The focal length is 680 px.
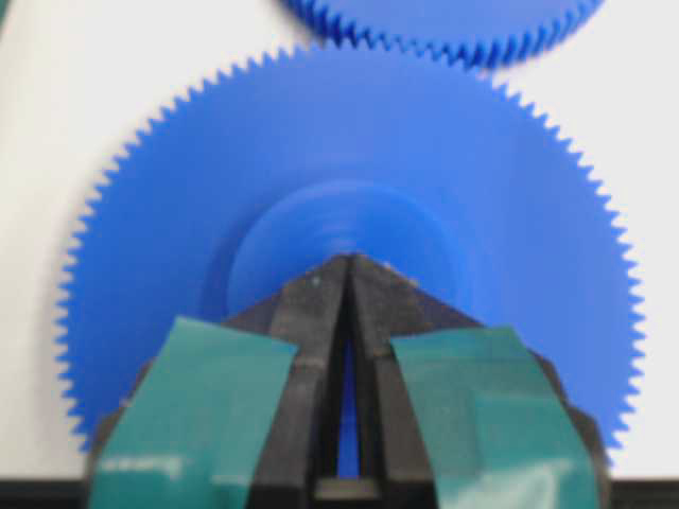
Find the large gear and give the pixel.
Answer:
(477, 158)

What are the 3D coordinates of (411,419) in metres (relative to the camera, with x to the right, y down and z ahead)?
(0.009, 0.018, 0.073)

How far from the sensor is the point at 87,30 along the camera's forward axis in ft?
0.425

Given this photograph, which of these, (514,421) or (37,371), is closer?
(514,421)

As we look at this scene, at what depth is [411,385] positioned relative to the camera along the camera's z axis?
3.08 inches

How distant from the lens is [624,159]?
130mm

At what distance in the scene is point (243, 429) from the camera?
6.9cm

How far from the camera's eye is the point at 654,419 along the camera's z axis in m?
0.122

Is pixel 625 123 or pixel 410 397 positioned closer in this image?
pixel 410 397

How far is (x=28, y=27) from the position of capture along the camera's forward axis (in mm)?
130

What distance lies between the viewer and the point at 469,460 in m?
0.065

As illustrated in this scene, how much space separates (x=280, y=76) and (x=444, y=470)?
0.106 m

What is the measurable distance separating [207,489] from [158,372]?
21 millimetres

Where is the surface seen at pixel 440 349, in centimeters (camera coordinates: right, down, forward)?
(1.4, 1.3, 8.6)

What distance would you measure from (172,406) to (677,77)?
11.6 centimetres

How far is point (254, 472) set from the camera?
6.3 centimetres
